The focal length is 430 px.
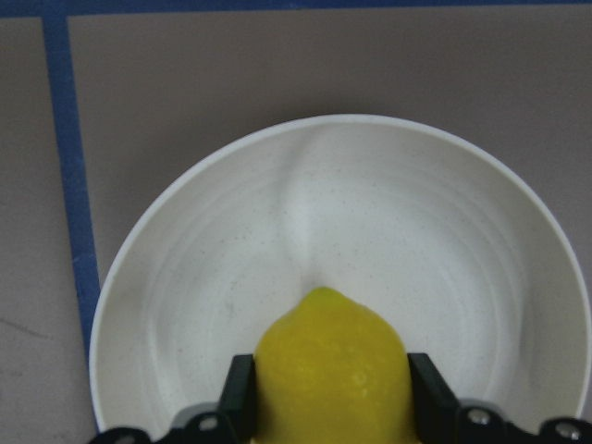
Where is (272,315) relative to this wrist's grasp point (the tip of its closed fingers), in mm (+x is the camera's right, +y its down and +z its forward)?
(-23, -17, 25)

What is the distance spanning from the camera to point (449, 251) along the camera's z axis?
0.184 metres

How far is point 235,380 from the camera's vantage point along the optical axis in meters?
0.135

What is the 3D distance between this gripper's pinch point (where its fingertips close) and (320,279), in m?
0.041

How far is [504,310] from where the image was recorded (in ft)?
0.616

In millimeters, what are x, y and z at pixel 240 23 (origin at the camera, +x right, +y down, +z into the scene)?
(-23, -80, 172)

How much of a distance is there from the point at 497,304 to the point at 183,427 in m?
0.141

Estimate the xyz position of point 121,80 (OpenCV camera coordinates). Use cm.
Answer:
(-7.1, -5.7, 17.3)

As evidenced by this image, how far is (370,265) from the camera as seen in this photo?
0.185 m

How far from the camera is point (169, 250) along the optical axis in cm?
17.0

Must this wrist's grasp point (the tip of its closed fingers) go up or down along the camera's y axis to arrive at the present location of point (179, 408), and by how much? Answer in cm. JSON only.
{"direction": "down", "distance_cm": 2.3}

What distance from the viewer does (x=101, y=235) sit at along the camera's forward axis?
18.1 centimetres

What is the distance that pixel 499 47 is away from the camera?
0.179 meters

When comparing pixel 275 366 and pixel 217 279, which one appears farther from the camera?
pixel 217 279

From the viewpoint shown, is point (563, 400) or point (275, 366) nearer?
point (275, 366)

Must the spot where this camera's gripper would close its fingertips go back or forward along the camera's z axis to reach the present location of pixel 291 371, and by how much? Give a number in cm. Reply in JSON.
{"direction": "back", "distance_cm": 2.6}

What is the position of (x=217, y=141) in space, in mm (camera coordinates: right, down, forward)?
(-33, -34, 179)

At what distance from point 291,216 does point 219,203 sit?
0.100 ft

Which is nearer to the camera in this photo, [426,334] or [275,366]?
[275,366]

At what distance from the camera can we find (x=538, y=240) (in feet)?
0.563

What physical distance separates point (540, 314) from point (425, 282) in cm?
5.0

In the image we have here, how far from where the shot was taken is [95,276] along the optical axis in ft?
0.602

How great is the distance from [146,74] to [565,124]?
0.178 metres

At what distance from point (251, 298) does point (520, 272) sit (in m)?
0.114

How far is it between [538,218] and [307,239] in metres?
0.091
